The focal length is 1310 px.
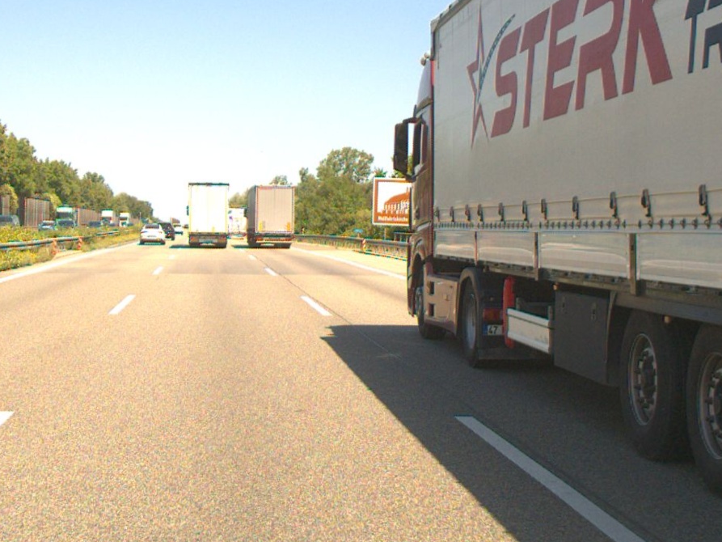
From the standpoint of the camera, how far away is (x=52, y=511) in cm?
690

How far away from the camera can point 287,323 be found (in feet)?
67.1

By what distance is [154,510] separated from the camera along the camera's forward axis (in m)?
7.04

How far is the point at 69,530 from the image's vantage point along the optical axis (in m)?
6.48

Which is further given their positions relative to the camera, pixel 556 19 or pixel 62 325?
pixel 62 325

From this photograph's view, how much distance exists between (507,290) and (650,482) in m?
5.20

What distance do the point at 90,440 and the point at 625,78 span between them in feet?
14.6

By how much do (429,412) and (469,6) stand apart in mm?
5496

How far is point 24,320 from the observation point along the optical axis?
2006 centimetres

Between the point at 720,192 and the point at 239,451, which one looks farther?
the point at 239,451

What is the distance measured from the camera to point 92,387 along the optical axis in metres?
12.1

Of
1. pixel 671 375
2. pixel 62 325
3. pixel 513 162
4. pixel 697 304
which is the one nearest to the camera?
pixel 697 304

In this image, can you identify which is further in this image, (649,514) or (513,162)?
(513,162)

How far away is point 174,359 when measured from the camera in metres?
14.8

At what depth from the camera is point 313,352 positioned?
1609cm

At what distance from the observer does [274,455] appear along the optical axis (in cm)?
872

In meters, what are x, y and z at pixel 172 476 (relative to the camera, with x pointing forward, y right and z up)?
(7.95, -1.15, -1.19)

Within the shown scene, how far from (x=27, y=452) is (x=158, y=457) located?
0.92 m

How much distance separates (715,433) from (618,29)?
281 cm

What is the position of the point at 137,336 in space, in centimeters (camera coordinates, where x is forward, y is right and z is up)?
(1785, -308, -86)

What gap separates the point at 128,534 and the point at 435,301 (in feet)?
36.8

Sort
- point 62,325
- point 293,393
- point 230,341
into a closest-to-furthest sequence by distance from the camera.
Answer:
1. point 293,393
2. point 230,341
3. point 62,325

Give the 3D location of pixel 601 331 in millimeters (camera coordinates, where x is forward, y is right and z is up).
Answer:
(10153, 1827, -431)
